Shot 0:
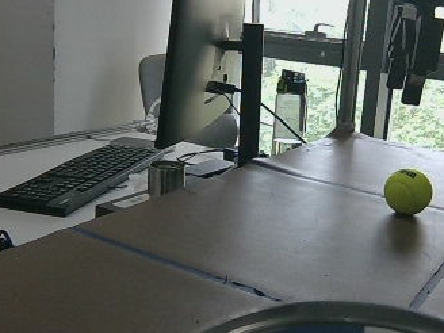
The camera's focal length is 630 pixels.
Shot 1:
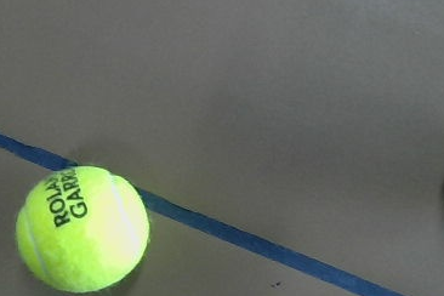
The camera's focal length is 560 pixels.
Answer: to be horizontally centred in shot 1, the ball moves right.
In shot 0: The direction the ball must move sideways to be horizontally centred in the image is left.
